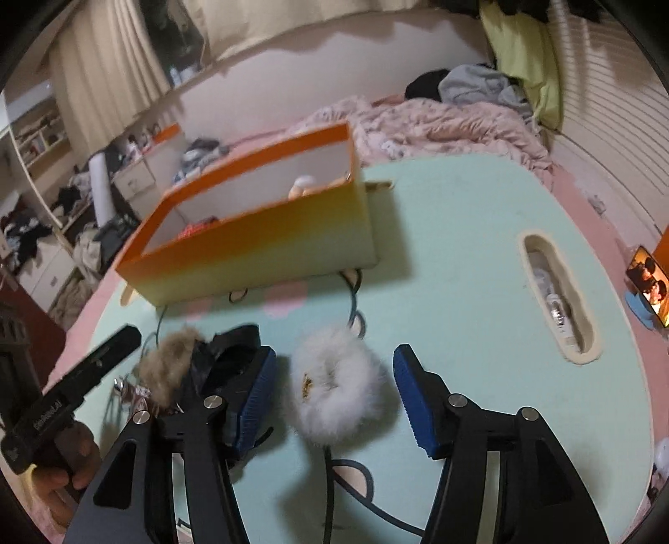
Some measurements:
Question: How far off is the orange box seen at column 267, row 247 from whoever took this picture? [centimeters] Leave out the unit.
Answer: 15.9

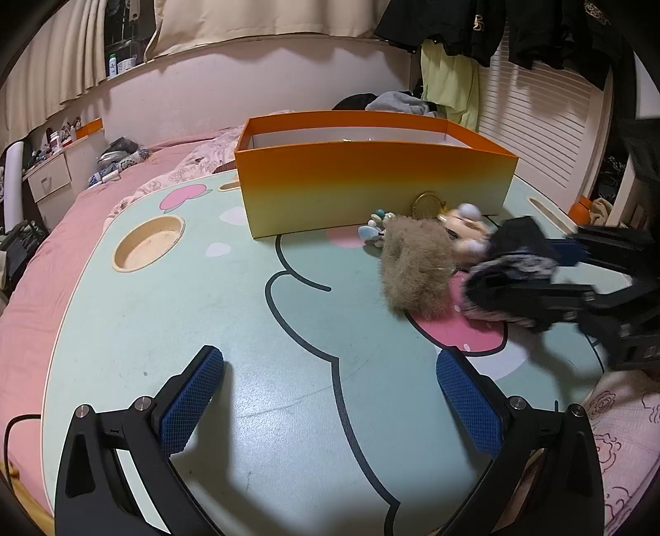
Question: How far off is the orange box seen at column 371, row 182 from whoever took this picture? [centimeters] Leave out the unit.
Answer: 16.4

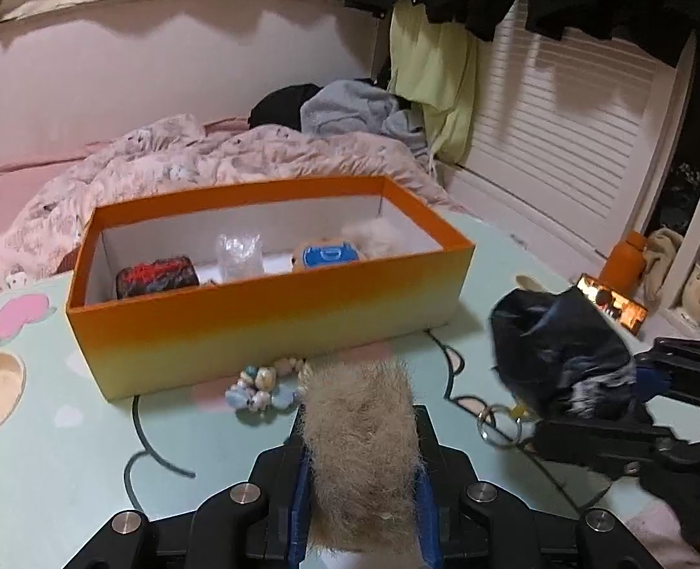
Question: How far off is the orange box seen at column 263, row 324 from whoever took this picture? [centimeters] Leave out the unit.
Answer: 20.6

